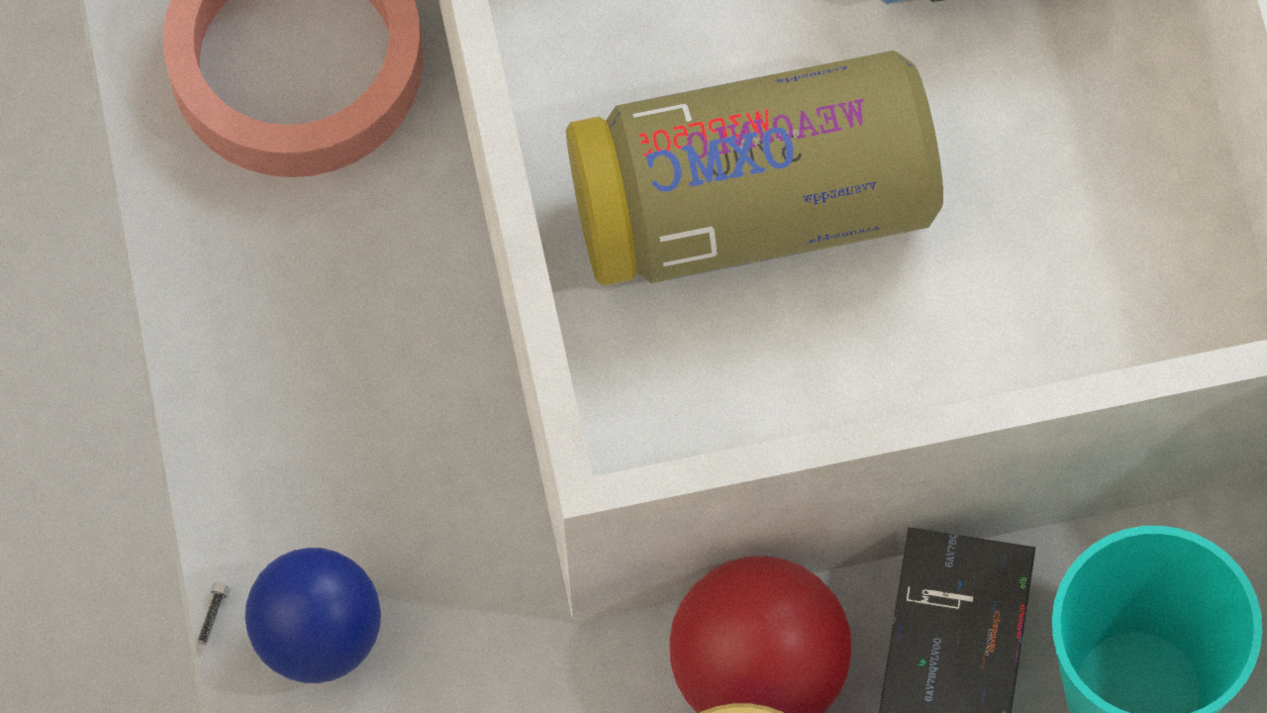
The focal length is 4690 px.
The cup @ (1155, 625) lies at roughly 5.7 ft from the camera.
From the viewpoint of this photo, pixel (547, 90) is 6.0 ft away.
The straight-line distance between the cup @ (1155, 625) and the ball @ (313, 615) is 1.0 ft.
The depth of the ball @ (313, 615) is 5.6 ft.
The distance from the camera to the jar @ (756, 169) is 5.7 ft.
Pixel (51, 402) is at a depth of 8.0 ft.
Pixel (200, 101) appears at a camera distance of 5.9 ft.
